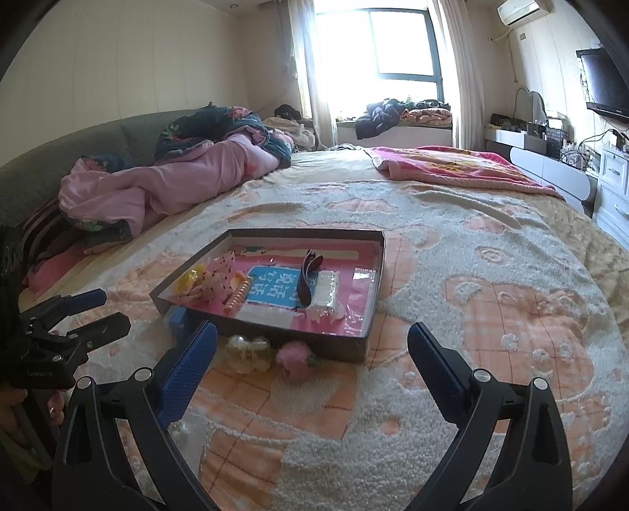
**Question:** hey which is further back, the spot at pixel (431, 357) or the spot at pixel (424, 252)
1) the spot at pixel (431, 357) 2) the spot at pixel (424, 252)
**Answer:** 2

**Question:** The spot at pixel (229, 322): less than 200 millimetres from camera?
1) No 2) Yes
**Answer:** 1

**Question:** the spot at pixel (383, 305) vs the spot at pixel (324, 440), which is further away
1) the spot at pixel (383, 305) 2) the spot at pixel (324, 440)
**Answer:** 1

**Question:** Is the spot at pixel (164, 171) nearer the camera than the spot at pixel (330, 272) is?
1) Yes 2) No
**Answer:** 2

**Question:** What's the 3D distance the spot at pixel (229, 322) to the spot at pixel (424, 252)?
1) 156 millimetres 2) 320 millimetres
**Answer:** 2

**Question:** If you measured straight from the spot at pixel (324, 440) to the spot at pixel (330, 272) with a ruler, what would you get?
1) 96 millimetres 2) 189 millimetres
**Answer:** 2

**Question:** Find the real distance, not the image one, between the spot at pixel (164, 171) and the spot at pixel (383, 305).
1) 187 millimetres 2) 849 millimetres 3) 399 millimetres
**Answer:** 2

